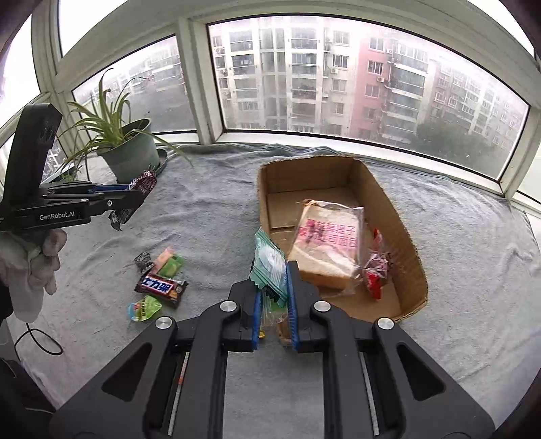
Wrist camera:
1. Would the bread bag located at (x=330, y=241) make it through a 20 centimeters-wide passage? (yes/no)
Yes
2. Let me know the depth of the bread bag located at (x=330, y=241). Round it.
10 inches
